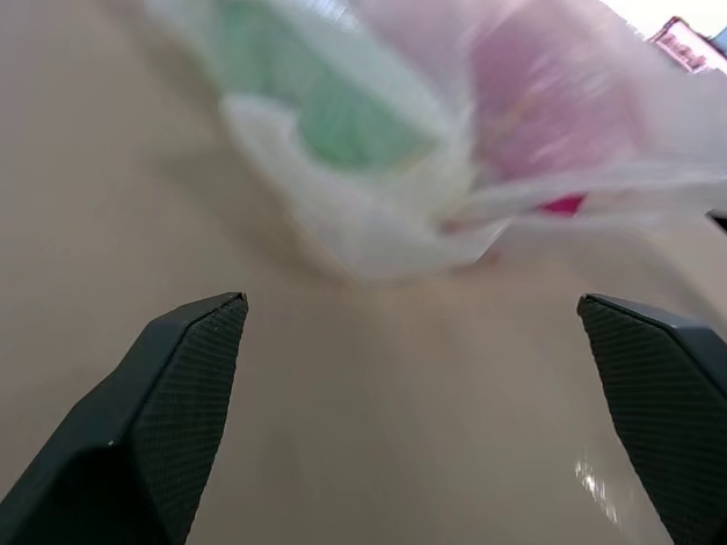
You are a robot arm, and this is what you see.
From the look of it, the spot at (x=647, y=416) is 8 centimeters from the camera.
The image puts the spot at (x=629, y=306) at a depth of 9 centimeters.
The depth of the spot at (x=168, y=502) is 6 centimeters.
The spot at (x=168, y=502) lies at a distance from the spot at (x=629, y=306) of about 9 centimeters.
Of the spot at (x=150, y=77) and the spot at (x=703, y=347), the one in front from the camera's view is the spot at (x=703, y=347).
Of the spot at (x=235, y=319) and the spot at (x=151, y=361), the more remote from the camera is the spot at (x=235, y=319).
